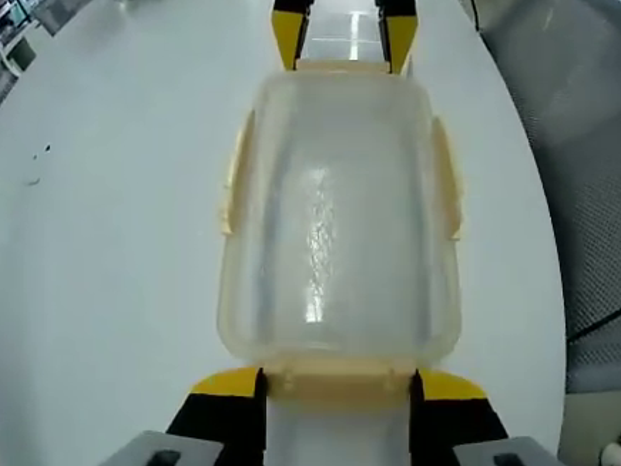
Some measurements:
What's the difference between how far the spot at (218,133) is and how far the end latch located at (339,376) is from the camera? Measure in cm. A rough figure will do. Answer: Approx. 15 centimetres.
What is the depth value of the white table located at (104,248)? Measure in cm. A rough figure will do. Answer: Approx. 22 centimetres.
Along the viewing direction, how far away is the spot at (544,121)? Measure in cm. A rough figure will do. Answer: Approx. 24 centimetres.
